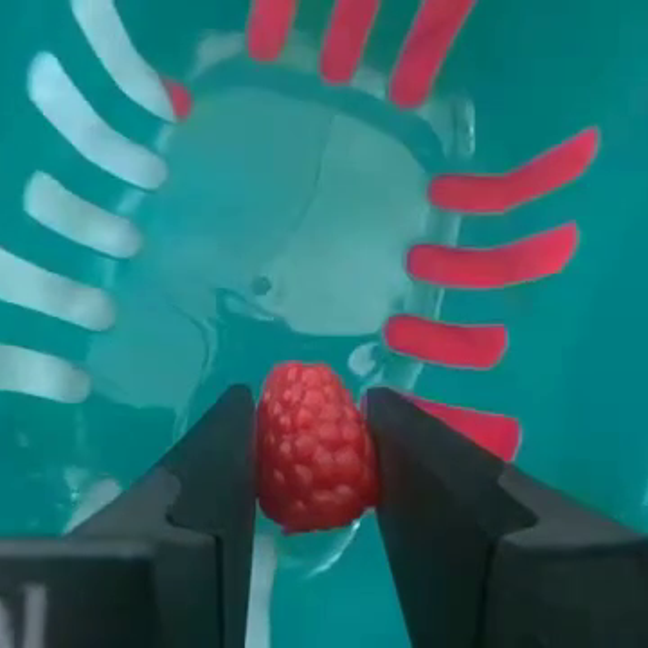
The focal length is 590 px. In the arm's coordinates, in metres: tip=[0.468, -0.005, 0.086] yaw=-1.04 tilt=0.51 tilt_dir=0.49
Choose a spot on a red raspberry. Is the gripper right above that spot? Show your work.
Red raspberry: pixel (312, 447)
Spot straight below the gripper: (299, 420)
Offset right in the image ≈ 0.002 m
Offset up in the image ≈ -0.005 m
Image right, in the arm's axes = (cos(yaw), sin(yaw)) = (cos(-1.04), sin(-1.04)) = (0.506, -0.862)
Image up, in the arm's axes = (-sin(yaw), cos(yaw)) = (0.862, 0.506)
Move = offset right * image right + offset up * image up = 0.002 * (0.506, -0.862) + (-0.005) * (0.862, 0.506) = (-0.003, -0.004) m
Goal = tip + move = (0.468, -0.005) + (-0.003, -0.004) = (0.465, -0.009) m
Distance to move = sqrt((-0.003)^2 + (-0.004)^2) = 0.005 m
Lined up (within 0.02 m)? 0.005 < 0.02, so yes
